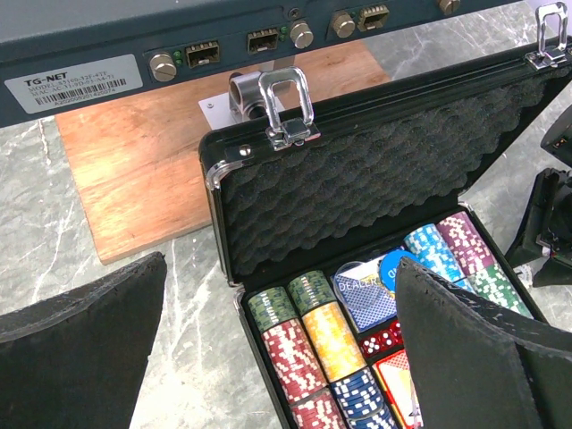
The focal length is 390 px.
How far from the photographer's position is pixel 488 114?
1.026 ft

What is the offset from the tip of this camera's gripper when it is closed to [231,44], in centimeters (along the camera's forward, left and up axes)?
(3.2, 2.3, 9.8)

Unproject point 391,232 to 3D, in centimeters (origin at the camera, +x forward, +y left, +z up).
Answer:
(43.3, -11.9, -2.1)

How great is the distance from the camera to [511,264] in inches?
17.07

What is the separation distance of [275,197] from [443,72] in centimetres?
13.8

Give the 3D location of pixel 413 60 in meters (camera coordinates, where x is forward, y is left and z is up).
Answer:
(0.601, -0.201, 0.242)

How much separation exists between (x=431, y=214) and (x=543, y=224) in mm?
113

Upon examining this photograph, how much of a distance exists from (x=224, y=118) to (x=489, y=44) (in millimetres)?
472

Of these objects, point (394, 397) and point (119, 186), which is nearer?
point (394, 397)

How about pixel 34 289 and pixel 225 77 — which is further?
pixel 225 77

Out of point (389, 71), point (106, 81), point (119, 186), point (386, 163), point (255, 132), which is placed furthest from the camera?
point (389, 71)

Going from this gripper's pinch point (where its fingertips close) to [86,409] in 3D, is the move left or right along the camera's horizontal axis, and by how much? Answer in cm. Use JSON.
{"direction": "left", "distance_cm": 4.5}

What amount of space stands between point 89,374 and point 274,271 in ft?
0.996

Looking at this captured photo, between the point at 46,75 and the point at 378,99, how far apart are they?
0.550ft

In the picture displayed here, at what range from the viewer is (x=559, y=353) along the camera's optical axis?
0.193 feet

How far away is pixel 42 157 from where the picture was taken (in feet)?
1.533

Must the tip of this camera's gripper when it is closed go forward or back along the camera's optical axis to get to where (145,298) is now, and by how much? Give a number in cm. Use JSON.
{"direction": "back", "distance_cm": 2.3}

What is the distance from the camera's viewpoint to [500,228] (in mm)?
487

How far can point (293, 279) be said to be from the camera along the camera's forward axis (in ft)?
1.300

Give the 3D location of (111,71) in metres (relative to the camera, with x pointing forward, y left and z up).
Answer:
(0.167, 0.075, 0.062)

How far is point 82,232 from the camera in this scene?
43.3 centimetres

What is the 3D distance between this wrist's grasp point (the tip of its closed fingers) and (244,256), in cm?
20.5

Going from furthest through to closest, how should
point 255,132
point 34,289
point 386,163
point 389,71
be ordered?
1. point 389,71
2. point 34,289
3. point 386,163
4. point 255,132

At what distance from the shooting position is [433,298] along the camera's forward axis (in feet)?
0.347

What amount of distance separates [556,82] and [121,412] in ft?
1.143

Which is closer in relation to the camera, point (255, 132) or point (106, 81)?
point (106, 81)

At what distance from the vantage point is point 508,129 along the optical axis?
35.0cm
